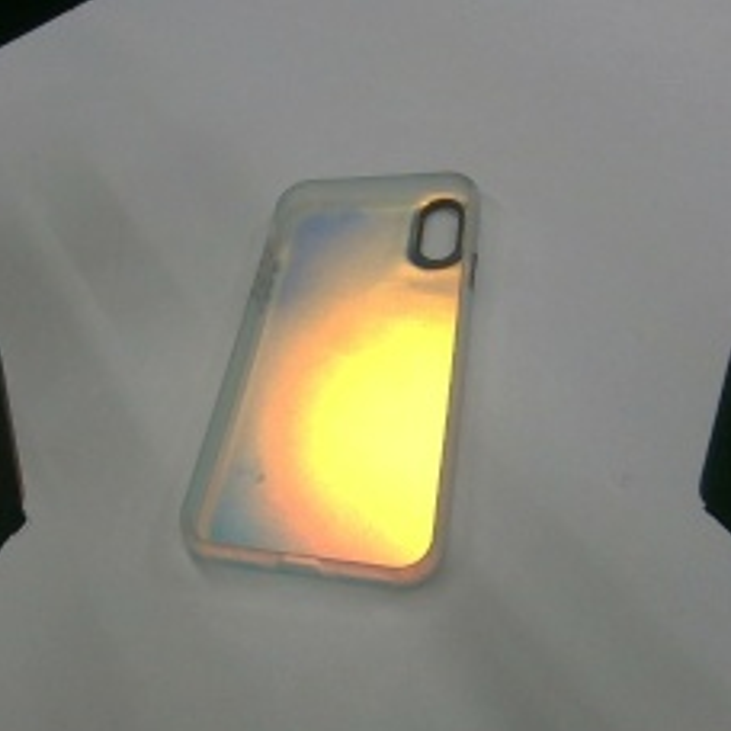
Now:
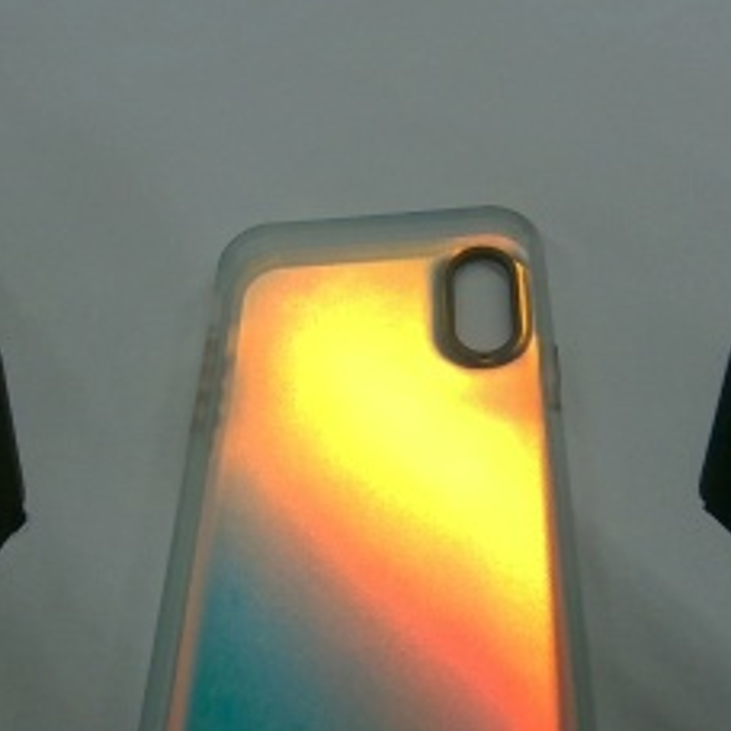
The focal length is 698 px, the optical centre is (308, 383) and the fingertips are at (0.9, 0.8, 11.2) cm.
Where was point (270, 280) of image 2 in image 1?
[309, 216]
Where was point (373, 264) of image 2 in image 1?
[375, 207]
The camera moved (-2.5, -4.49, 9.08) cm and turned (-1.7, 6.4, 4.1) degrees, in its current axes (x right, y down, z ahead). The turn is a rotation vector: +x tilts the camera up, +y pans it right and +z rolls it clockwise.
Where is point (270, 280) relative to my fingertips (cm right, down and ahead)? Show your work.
Same point in image 1: (309, 216)
Lens distortion: small
With the camera's turn undone = (309, 216) rotated by (1.7, -6.4, -4.1) degrees = (218, 196)
Shift in y = 196 − 280 = -84 px
Pixels from centre = 196 − 383 = -187 px
Depth = (focal length × move down − pixels from centre × move ahead) / shift = (698 × (-4.49) − (-187) × 9.08) / (-84) = (-3134.02 − (-1697.96)) / (-84) = -1436.06 / (-84) = 17.1 cm
Right of the camera = (x − centre x) × depth / focal length = (270 − 308) × 17.1 / 698 = -0.9 cm
Down from the camera = (y − centre y) × depth / focal length = (280 − 383) × 17.1 / 698 = -2.5 cm
From the fingertips = (right, down, depth) − fingertips = (-0.9, -2.5, 17.1) − (0.9, 0.8, 11.2) = (-1.8, -3.3, 5.9) cm
Would the fingertips close on that exact spot? no
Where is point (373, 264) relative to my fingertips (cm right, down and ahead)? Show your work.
Same point in image 1: (375, 207)
Lens distortion: small
With the camera's turn undone = (375, 207) rotated by (1.7, -6.4, -4.1) degrees = (284, 184)
Shift in x = 284 − 373 = -89 px
Pixels from centre = 284 − 308 = -24 px
Depth = (focal length × move right − pixels from centre × move ahead) / shift = (698 × (-2.5) − (-24) × 9.08) / (-89) = (-1745 − (-217.92)) / (-89) = -1527.08 / (-89) = 17.2 cm
Right of the camera = (x − centre x) × depth / focal length = (373 − 308) × 17.2 / 698 = 1.6 cm
Down from the camera = (y − centre y) × depth / focal length = (264 − 383) × 17.2 / 698 = -2.9 cm
From the fingertips = (right, down, depth) − fingertips = (1.6, -2.9, 17.2) − (0.9, 0.8, 11.2) = (0.7, -3.7, 6.0) cm
Would the fingertips close on that exact spot? no
